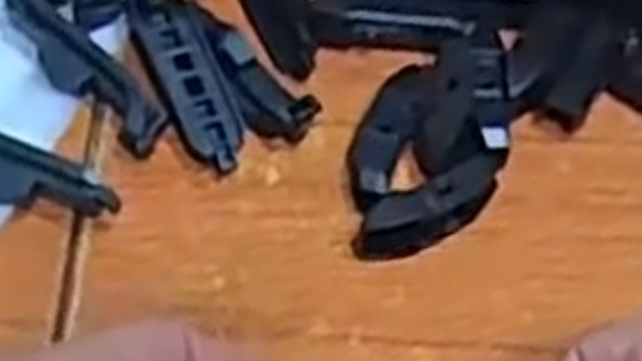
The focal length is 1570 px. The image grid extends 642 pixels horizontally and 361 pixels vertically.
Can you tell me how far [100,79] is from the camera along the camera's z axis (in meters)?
0.49

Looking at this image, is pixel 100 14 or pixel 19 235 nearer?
pixel 19 235

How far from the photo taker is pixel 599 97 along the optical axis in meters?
0.52

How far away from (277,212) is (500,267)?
69 mm

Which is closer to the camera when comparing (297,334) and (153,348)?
(153,348)

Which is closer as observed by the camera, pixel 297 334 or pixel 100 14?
pixel 297 334

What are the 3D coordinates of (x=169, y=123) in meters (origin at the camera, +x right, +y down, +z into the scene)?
(-0.048, -0.018, 0.492)

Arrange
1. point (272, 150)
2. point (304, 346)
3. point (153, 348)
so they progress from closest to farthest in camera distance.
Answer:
1. point (153, 348)
2. point (304, 346)
3. point (272, 150)

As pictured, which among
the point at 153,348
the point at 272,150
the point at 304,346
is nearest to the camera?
the point at 153,348

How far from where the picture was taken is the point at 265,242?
0.47 m

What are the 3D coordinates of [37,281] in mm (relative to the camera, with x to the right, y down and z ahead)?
(-83, 30, 459)

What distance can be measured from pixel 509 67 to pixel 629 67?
41mm

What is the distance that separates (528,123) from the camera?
51.0 centimetres

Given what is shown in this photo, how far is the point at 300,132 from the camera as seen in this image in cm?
49.8

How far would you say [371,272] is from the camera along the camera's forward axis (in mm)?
468

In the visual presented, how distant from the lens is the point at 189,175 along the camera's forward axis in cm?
48.5

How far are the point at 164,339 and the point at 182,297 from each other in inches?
3.76

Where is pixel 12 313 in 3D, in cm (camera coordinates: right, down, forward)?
(-8.9, 3.9, 45.1)

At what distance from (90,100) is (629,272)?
17.4 cm

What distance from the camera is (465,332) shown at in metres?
0.46

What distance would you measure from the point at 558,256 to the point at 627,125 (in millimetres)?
60

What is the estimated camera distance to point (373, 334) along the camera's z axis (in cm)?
45.5

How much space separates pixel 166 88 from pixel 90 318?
0.274ft
